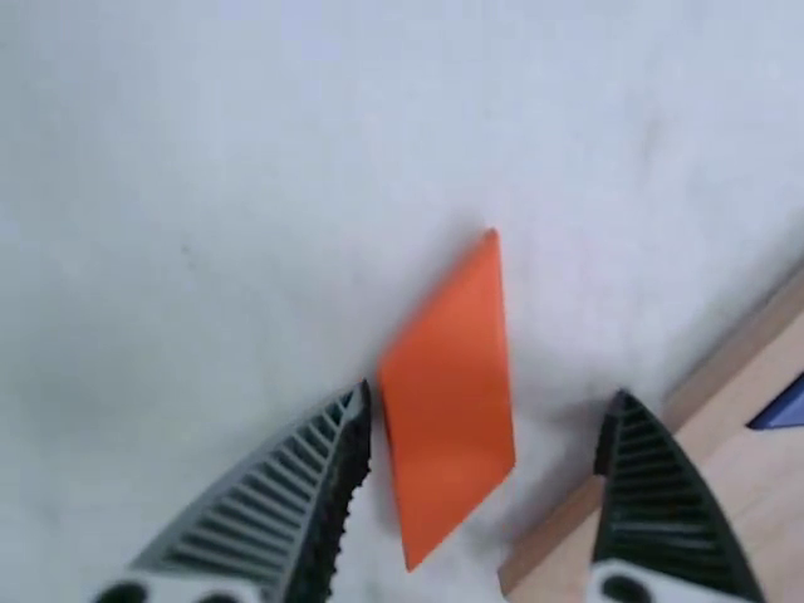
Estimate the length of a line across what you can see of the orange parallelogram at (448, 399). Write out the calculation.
Actual span ≈ 2.5 cm
Edges: (383, 405), (511, 395)
Span in the image = √((511 - 383)² + (405 - 395)²) = 128 px
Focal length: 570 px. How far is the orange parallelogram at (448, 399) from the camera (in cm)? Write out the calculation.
Depth = focal length · actual span / span in the image = 570 · 2.5 / 128 = 11.1 cm
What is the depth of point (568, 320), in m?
0.11
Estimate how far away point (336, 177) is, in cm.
10.4
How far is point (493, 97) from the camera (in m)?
0.10
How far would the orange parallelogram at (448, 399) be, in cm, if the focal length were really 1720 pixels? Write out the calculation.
Depth = focal length · actual span / span in the image = 1720 · 2.5 / 128 = 33.6 cm
